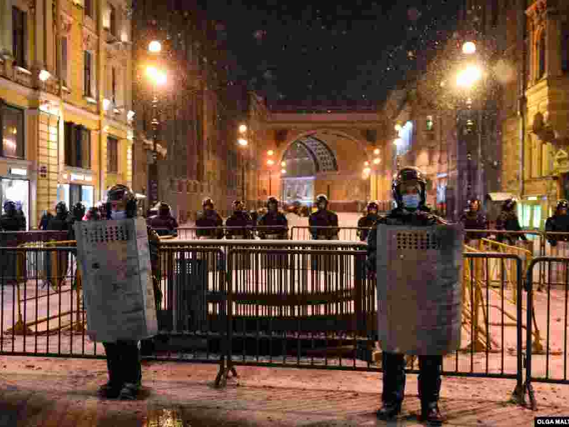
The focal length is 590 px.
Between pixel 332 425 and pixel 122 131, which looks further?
pixel 122 131

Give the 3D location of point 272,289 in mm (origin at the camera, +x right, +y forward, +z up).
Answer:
(-142, 7079, -902)

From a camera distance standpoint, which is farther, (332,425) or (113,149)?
(113,149)

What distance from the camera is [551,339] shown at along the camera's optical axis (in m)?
7.87

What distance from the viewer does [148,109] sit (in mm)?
37250

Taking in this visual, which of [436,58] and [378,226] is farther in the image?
[436,58]

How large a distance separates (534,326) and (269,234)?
8.01 meters

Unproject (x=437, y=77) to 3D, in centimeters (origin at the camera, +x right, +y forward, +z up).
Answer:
(1314, 5086, 1163)

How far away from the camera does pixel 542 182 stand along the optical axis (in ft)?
96.0

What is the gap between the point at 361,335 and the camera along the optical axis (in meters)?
6.34

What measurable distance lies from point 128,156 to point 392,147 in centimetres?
5160

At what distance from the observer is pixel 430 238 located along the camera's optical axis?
14.9ft

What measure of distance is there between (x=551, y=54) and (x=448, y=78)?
61.5 feet

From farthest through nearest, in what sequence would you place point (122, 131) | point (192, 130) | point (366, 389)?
point (192, 130) → point (122, 131) → point (366, 389)

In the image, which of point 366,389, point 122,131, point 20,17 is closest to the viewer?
point 366,389

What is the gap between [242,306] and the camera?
287 inches

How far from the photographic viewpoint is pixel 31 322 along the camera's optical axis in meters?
7.87

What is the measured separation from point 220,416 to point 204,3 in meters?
54.3

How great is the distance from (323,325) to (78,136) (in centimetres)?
2313

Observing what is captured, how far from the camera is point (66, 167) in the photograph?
2536cm

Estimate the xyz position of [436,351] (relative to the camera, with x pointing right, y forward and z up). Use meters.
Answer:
(1.18, 4.60, -1.07)

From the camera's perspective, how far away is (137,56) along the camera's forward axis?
35189 millimetres

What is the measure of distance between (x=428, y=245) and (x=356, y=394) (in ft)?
5.69
